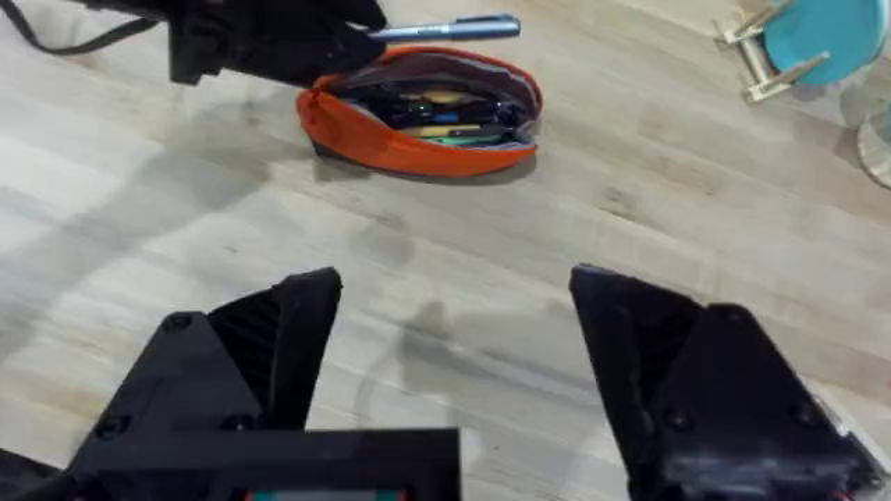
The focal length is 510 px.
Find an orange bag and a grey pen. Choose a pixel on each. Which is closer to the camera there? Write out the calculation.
Orange bag: at (351, 137), depth ≈ 45.1 cm
Grey pen: at (493, 27), depth ≈ 32.1 cm
Compare the depths: 32.1 < 45.1
Closer to the camera: grey pen
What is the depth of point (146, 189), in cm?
50.2
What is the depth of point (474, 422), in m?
0.495
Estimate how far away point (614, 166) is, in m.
0.534
